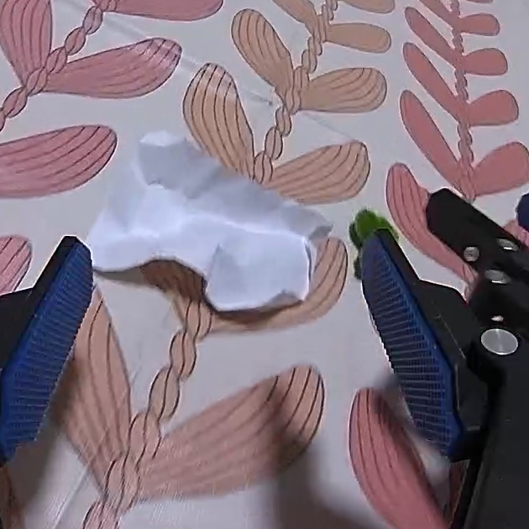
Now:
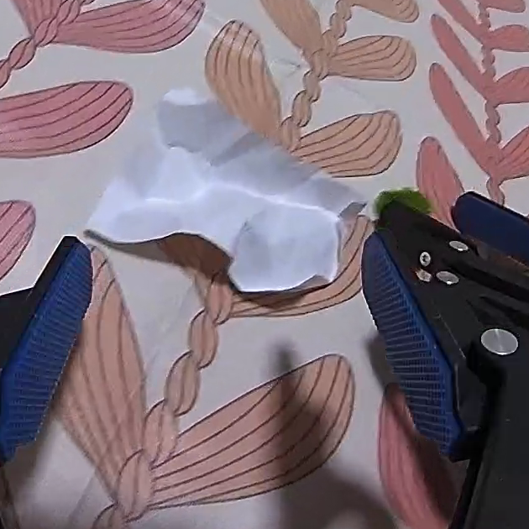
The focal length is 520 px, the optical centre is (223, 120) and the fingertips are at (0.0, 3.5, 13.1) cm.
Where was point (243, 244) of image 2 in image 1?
[216, 268]
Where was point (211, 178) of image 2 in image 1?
[189, 210]
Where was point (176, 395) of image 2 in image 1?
[159, 403]
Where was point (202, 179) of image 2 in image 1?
[181, 211]
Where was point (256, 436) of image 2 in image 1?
[232, 438]
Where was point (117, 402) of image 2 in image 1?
[107, 410]
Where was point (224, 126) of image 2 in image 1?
[200, 163]
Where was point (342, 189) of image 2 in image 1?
[310, 215]
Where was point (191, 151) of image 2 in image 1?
[169, 187]
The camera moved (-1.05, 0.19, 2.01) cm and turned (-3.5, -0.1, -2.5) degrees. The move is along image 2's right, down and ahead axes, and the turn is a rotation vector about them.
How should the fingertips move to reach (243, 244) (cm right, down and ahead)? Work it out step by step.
Same point in image 1: (216, 268)
Lens distortion: small
Corrected for the turn = (216, 268) rotated by (3.5, 0.1, 2.5) degrees = (211, 234)
Parallax in x = 211 − 243 = -32 px
Pixels from centre = 211 − 223 = -12 px
Depth = (focal length × move right − pixels from centre × move ahead) / parallax = (520 × (-1.05) − (-12) × 2.01) / (-32) = (-546 − (-24.12)) / (-32) = -521.88 / (-32) = 16.3 cm
Right of the camera = (x − centre x) × depth / focal length = (243 − 223) × 16.3 / 520 = 0.6 cm
Down from the camera = (y − centre y) × depth / focal length = (244 − 120) × 16.3 / 520 = 3.9 cm
From the fingertips = (right, down, depth) − fingertips = (0.6, 3.9, 16.3) − (0.0, 3.5, 13.1) = (0.6, 0.4, 3.2) cm
Would the fingertips close on that exact spot? no
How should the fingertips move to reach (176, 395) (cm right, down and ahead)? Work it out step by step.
Same point in image 1: (159, 403)
Lens distortion: too large to triangulate
Depth by eye ≈ 13.2 cm
Right of the camera ≈ -1.3 cm
Down from the camera ≈ 7.8 cm
From the fingertips = (right, down, depth) − fingertips = (-1.3, 7.8, 13.2) − (0.0, 3.5, 13.1) = (-1.3, 4.3, 0.1) cm
Would the fingertips close on that exact spot? no
